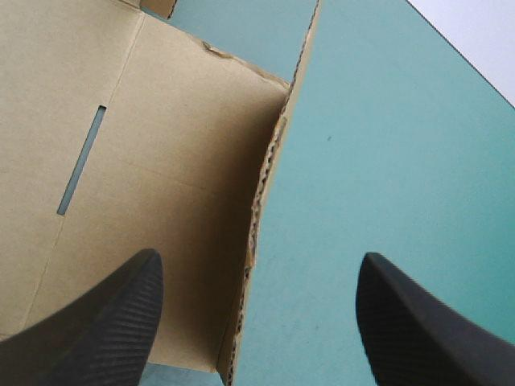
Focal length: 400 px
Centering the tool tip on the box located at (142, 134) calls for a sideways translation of 7 centimetres to the left.
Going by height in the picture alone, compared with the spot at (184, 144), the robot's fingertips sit lower.
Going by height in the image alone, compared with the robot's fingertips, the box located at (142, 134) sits higher.
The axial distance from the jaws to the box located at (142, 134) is 11 centimetres.
